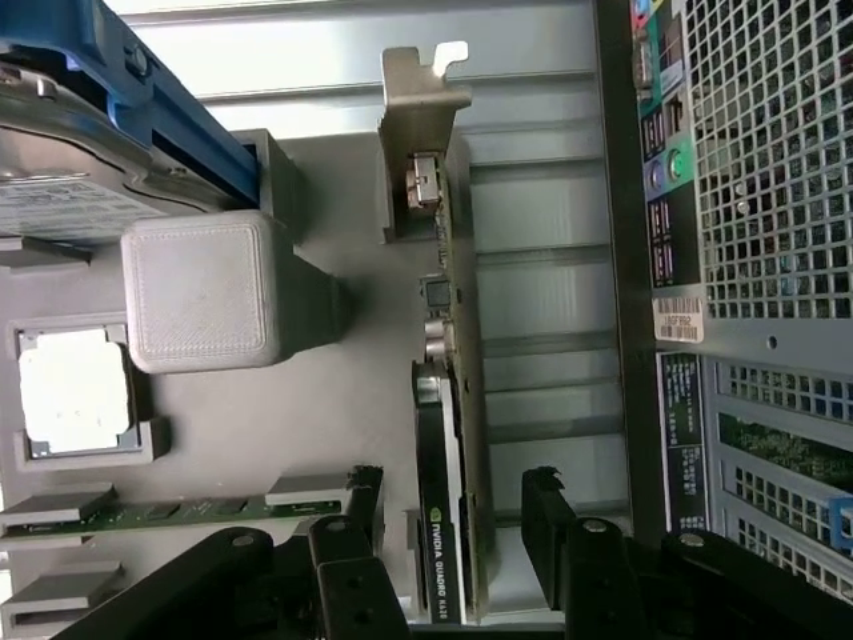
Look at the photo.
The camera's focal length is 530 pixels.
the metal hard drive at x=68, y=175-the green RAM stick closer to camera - the metal hard drive
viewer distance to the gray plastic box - 9.3cm
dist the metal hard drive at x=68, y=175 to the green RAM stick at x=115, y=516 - 15.1cm
